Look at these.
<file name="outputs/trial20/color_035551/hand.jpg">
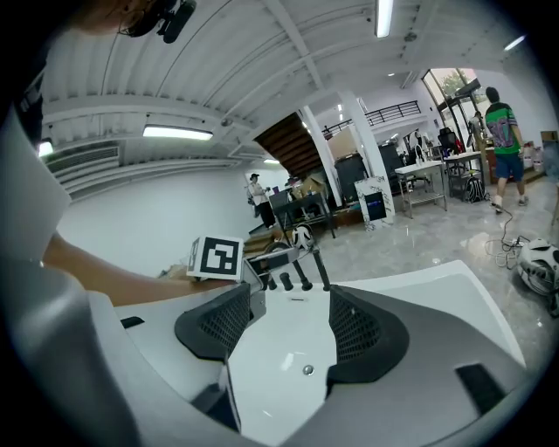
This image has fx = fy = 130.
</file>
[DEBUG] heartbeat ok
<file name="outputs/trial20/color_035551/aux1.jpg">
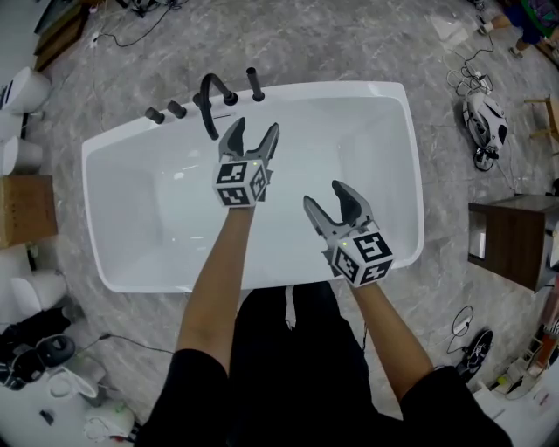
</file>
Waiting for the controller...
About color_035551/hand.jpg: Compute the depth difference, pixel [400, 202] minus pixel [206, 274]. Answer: 1.96 m.
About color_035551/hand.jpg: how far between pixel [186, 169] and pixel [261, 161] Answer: 3.39 m.
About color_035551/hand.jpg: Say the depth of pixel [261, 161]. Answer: 5.35 m.
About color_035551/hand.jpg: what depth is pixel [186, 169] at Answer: 2.54 m.
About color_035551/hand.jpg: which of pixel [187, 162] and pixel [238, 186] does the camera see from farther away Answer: Pixel [238, 186].
